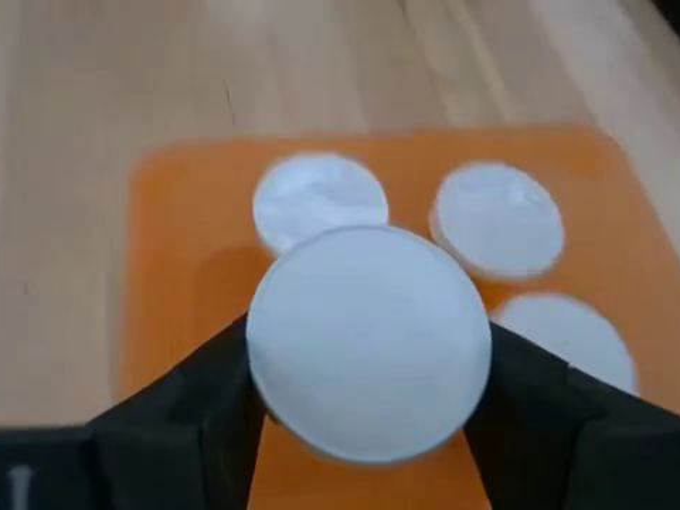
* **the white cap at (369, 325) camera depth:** 4 inches
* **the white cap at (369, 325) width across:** 2 inches
